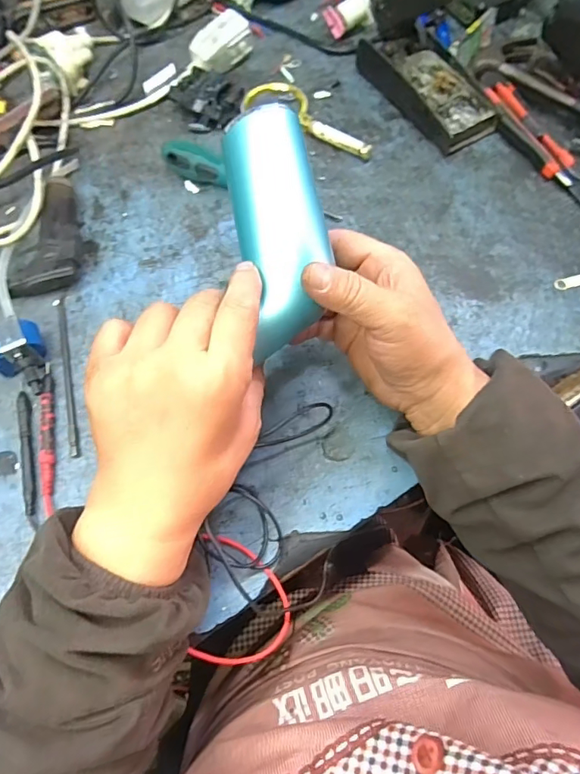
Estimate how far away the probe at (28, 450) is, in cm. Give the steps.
Edges: (23, 390), (31, 523)
Physical size: about 10.4 cm
Size in pixels = sqrt((31 - 23)^2 + (523 - 390)^2) = 133 px
Focal length: about 480 px
Depth = focal length * physical size / size in pixels = 480 * 10.4 / 133 = 37.5 cm
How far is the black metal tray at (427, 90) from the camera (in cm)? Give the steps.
Edges: (362, 39), (473, 143)
Physical size: about 16.0 cm
Size in pixels = sqrt((473 - 362)^2 + (143 - 39)^2) = 152 px
Depth = focal length * physical size / size in pixels = 480 * 16.0 / 152 = 50.5 cm
